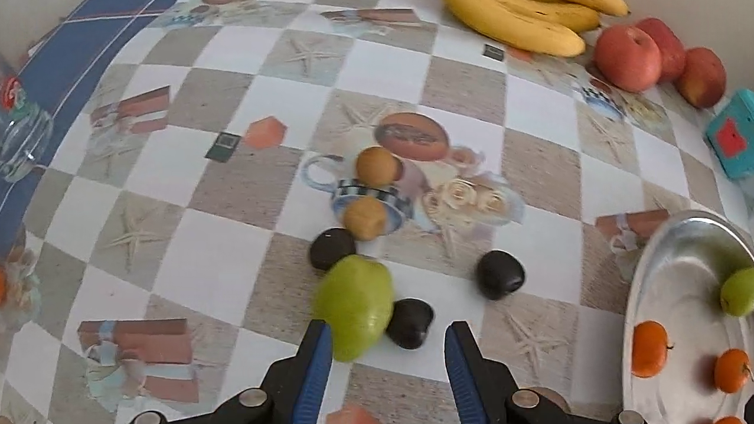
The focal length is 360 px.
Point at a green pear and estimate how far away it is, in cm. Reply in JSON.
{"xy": [356, 313], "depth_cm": 16.4}
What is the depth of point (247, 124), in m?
0.24
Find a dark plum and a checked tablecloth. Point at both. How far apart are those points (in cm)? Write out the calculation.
Dark plum: at (410, 322), depth ≈ 17.9 cm
Checked tablecloth: at (284, 114), depth ≈ 24.8 cm
Gap across the image ≈ 15.7 cm
Depth gap = 24.8 - 17.9 = 6.9 cm
Straight-line distance = √(gap across the image² + depth gap²) = √(15.7² + 6.9²) = 17.1 cm
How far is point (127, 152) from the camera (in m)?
0.23
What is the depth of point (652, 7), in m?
0.30
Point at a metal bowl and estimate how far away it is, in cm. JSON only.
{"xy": [668, 255], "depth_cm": 21.4}
